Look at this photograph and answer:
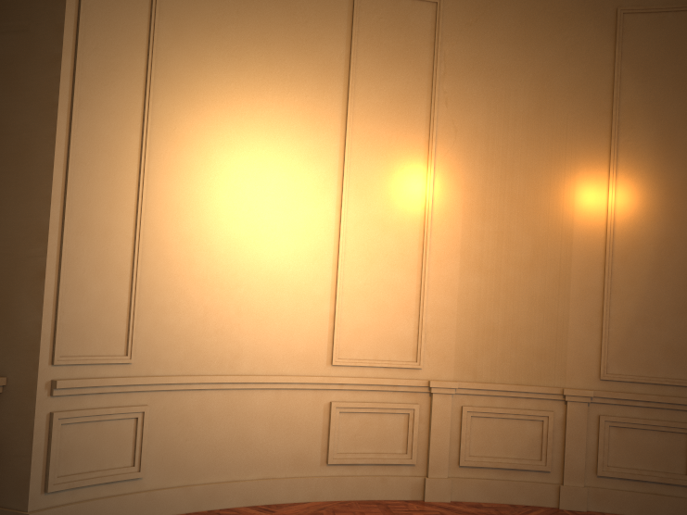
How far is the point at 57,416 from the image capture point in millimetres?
4574

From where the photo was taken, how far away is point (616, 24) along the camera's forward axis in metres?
6.28

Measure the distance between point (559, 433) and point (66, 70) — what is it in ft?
13.9

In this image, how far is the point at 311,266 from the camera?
231 inches

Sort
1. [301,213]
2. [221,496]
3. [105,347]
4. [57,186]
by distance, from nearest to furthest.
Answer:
[57,186]
[105,347]
[221,496]
[301,213]

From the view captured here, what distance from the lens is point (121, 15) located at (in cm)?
496

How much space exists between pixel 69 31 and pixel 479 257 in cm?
328

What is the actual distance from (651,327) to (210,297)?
3213 mm

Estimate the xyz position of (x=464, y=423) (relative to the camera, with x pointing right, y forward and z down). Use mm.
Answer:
(899, 6120, 1243)

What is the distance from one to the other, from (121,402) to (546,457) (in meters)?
3.14

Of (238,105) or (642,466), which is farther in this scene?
(642,466)

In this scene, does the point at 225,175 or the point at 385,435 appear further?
the point at 385,435

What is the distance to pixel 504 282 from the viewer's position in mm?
6231

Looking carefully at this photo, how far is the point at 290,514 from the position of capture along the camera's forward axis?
540 centimetres

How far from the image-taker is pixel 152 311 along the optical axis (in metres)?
5.14

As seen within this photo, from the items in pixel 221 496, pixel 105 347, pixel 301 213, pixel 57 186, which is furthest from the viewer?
pixel 301 213

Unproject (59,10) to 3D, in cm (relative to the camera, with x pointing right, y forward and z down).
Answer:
(-159, 463, -138)

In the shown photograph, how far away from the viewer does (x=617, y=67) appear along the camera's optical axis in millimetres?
6237

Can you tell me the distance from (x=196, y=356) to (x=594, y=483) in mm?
3089

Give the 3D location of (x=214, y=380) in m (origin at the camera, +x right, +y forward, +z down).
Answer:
(-0.85, 5.40, 0.81)

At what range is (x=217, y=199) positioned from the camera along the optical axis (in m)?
5.48

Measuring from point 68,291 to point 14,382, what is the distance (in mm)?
577

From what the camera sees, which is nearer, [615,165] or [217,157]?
[217,157]
